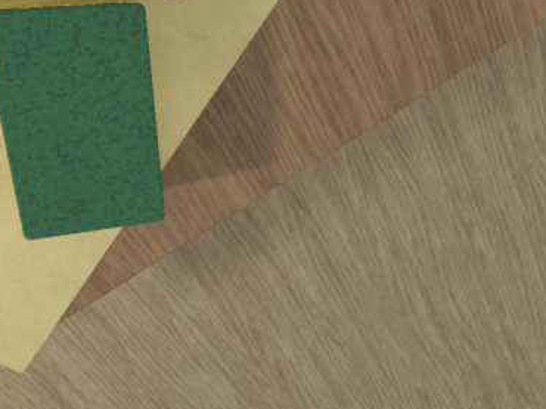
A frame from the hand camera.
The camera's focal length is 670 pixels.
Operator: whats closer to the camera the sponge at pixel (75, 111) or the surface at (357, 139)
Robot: The sponge at pixel (75, 111)
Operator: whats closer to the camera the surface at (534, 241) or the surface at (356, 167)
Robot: The surface at (356, 167)
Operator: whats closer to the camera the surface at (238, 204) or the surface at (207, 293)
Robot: The surface at (238, 204)
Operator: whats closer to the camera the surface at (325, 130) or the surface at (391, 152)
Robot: The surface at (325, 130)
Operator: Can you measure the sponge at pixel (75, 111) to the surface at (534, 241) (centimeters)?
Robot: About 119.7 cm
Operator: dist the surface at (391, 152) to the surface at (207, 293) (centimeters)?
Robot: About 39.0 cm
